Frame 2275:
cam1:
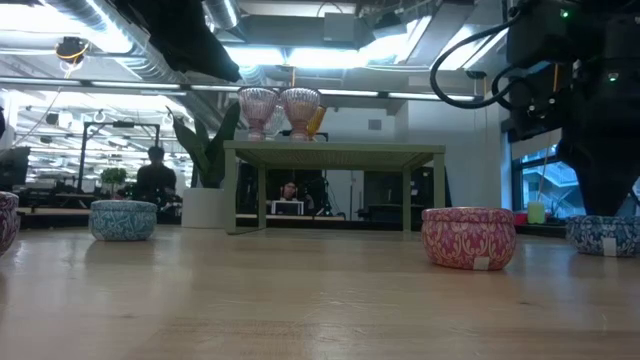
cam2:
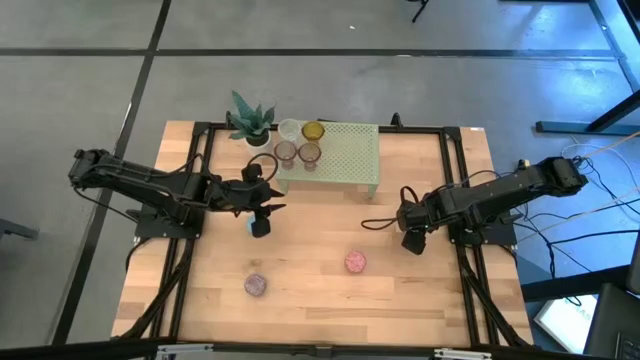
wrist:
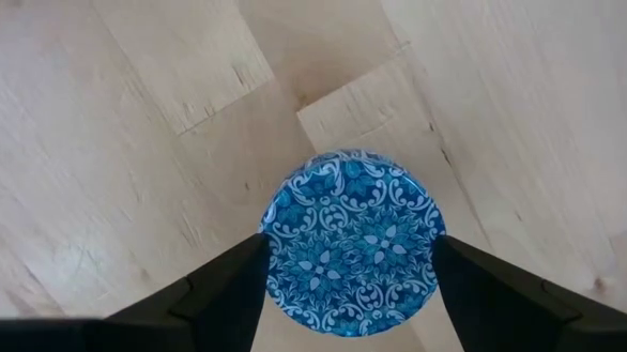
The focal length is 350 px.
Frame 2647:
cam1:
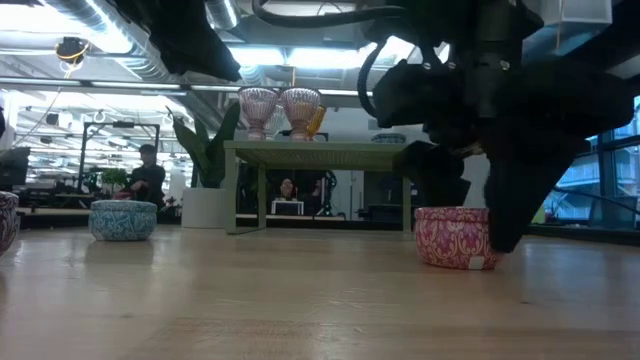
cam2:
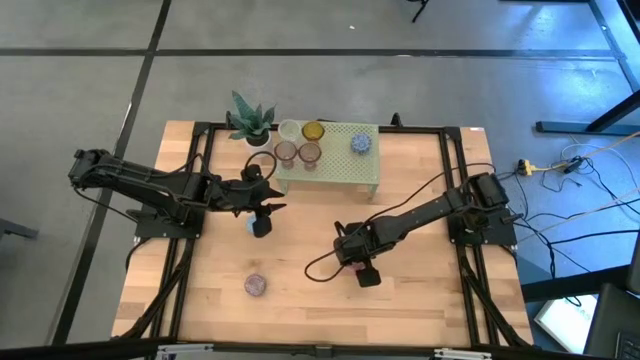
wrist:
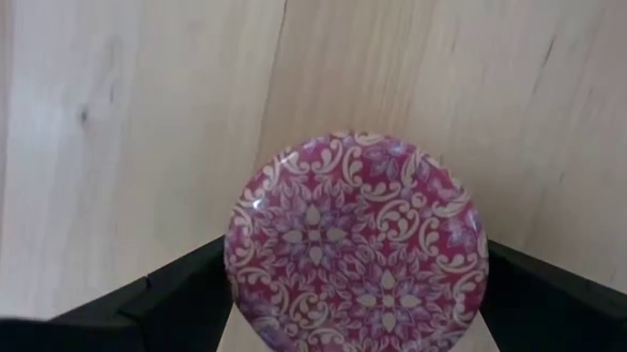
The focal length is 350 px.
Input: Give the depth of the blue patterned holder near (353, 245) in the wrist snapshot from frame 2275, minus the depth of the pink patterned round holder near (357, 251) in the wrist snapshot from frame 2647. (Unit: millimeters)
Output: 27
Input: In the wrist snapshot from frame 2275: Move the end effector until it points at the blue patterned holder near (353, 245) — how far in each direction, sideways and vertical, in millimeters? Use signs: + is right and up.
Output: (-1, 3)
